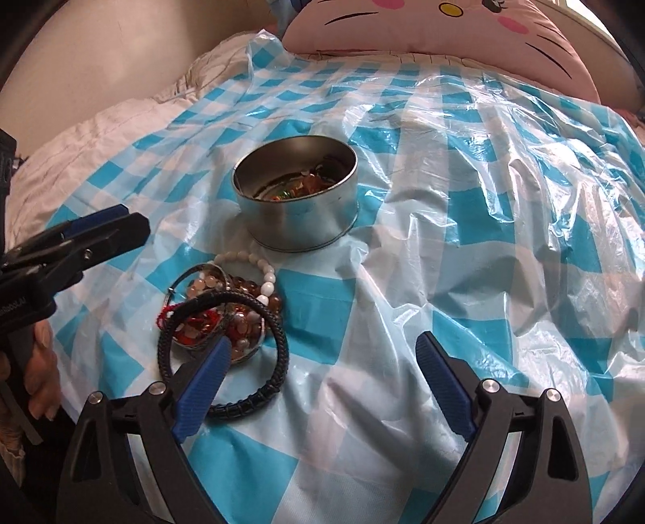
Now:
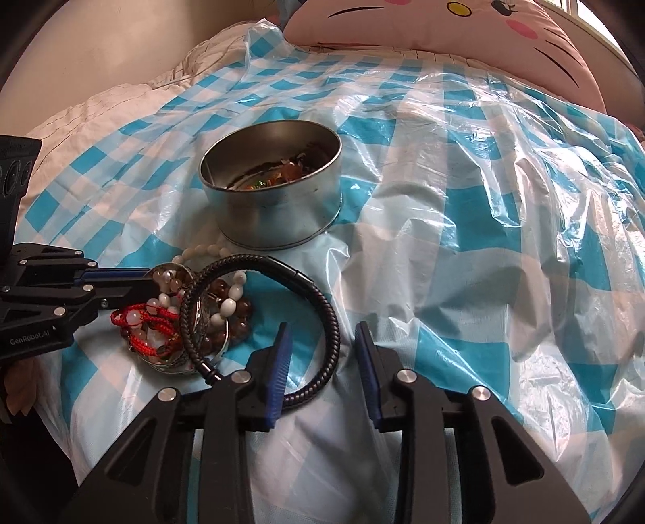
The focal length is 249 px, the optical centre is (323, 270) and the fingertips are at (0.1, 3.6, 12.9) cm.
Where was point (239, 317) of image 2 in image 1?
[271, 310]
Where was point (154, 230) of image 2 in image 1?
[185, 238]
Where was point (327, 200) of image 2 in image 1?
[348, 207]
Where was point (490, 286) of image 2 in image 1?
[490, 273]
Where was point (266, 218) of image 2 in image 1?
[297, 224]
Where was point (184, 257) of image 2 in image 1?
[216, 262]
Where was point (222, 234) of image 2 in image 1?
[254, 240]
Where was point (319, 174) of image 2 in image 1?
[342, 185]
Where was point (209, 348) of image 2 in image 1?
[247, 339]
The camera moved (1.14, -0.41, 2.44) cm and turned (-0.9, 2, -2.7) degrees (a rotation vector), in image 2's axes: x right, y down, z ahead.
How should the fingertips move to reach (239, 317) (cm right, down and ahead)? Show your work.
Same point in image 1: (271, 310)
Lens distortion: too large to triangulate
Estimated depth ≈ 12.4 cm
Right of the camera ≈ -4.5 cm
Down from the camera ≈ 2.5 cm
From the fingertips = (right, down, depth) - fingertips = (-4.5, 2.5, 12.4) - (0.1, 3.6, 12.9) = (-4.6, -1.1, -0.5) cm
Between the fingers? maybe
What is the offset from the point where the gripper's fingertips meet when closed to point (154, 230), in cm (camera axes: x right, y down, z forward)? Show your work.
Same point in image 1: (185, 238)
Lens distortion: too large to triangulate
Estimated depth ≈ 17.5 cm
Right of the camera ≈ -14.6 cm
Down from the camera ≈ -3.4 cm
From the fingertips = (right, down, depth) - fingertips = (-14.6, -3.4, 17.5) - (0.1, 3.6, 12.9) = (-14.7, -7.0, 4.6) cm
Between the fingers? no
